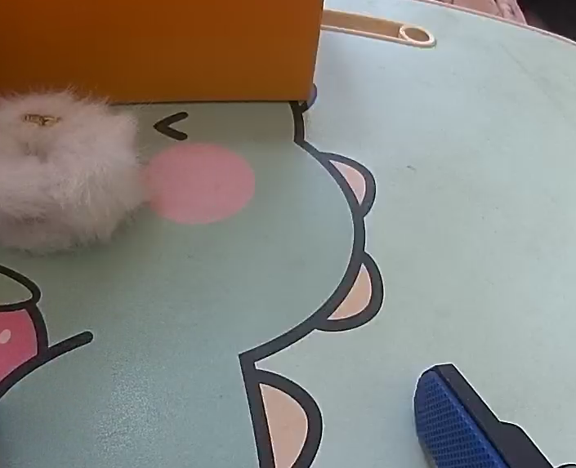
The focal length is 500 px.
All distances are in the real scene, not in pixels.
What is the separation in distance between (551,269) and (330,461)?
0.100m

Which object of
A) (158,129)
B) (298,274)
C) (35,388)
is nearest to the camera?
(35,388)

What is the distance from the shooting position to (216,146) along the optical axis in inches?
6.64

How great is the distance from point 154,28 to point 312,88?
0.226 feet

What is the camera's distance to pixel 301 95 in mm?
187

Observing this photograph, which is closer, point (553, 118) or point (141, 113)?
point (141, 113)

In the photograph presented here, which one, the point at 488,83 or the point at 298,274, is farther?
the point at 488,83

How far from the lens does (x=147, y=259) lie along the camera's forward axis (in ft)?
0.449

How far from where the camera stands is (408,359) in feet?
0.422

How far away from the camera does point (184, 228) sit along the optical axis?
0.145 meters

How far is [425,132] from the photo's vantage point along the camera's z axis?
18.8 cm

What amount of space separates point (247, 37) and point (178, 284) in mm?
88

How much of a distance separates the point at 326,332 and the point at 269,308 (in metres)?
0.016

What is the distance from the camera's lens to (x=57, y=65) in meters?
0.159

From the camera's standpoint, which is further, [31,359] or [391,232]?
[391,232]

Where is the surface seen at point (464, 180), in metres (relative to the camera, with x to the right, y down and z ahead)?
(0.065, -0.019, 0.175)

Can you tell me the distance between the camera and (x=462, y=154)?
0.183 meters

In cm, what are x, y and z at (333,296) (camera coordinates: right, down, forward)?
(1.3, 1.7, 13.8)

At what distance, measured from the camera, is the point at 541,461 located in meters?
0.075

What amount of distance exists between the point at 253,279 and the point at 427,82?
0.427 ft

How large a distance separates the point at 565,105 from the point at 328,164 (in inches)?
5.68

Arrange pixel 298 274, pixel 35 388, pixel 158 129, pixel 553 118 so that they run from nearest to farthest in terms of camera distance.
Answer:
pixel 35 388 → pixel 298 274 → pixel 158 129 → pixel 553 118

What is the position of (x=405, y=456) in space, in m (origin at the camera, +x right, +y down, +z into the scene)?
(0.030, 0.053, 0.112)
